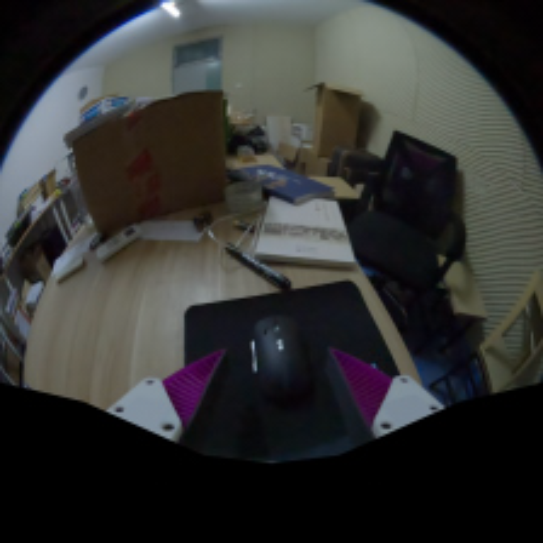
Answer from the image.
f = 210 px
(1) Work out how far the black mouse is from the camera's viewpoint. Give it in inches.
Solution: About 8.0 inches.
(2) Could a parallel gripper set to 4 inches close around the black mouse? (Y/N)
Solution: Y.
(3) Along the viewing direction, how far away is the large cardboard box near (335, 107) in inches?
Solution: About 56.2 inches.
